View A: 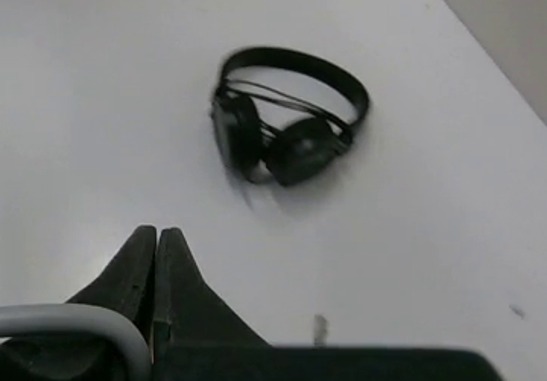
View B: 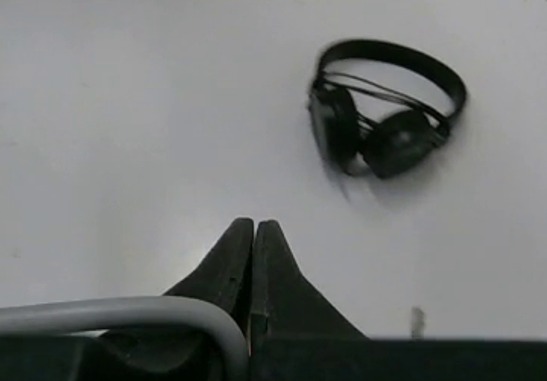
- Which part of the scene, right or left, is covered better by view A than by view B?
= right
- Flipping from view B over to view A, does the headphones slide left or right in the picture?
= left
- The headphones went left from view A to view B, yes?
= no
